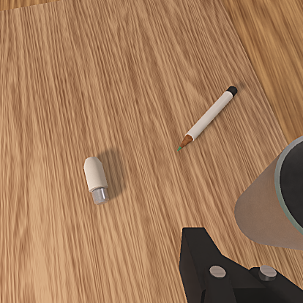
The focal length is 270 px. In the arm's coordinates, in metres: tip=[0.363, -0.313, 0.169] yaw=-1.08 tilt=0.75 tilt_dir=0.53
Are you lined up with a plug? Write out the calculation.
Plug: at (96, 180)
Going straight down, the gripper lands at: (103, 255)
Error right in the image ≈ -0.006 m
Error up in the image ≈ 0.065 m
Image right, in the arm's axes = (cos(yaw), sin(yaw)) = (cos(-1.08), sin(-1.08)) = (0.471, -0.882)
Image up, in the arm's axes = (-sin(yaw), cos(yaw)) = (0.882, 0.471)
Move = error right × image right + error up × image up = -0.006 × (0.471, -0.882) + 0.065 × (0.882, 0.471) = (0.055, 0.036) m
Goal = tip + move = (0.363, -0.313) + (0.055, 0.036) = (0.418, -0.277) m
Length of the move = √(0.055² + 0.036²) = 0.066 m
Lined up (within 0.02 m)? 0.066 ≥ 0.02, so no
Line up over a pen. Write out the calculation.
Pen: at (208, 116)
Going straight down, the gripper lands at: (103, 255)
Error right in the image ≈ 0.107 m
Error up in the image ≈ 0.133 m
Image right, in the arm's axes = (cos(yaw), sin(yaw)) = (cos(-1.08), sin(-1.08)) = (0.471, -0.882)
Image up, in the arm's axes = (-sin(yaw), cos(yaw)) = (0.882, 0.471)
Move = error right × image right + error up × image up = 0.107 × (0.471, -0.882) + 0.133 × (0.882, 0.471) = (0.168, -0.032) m
Goal = tip + move = (0.363, -0.313) + (0.168, -0.032) = (0.531, -0.345) m
Length of the move = √(0.168² + (-0.032)²) = 0.171 m
Already lined up (within 0.02 m)? 0.171 ≥ 0.02, so no
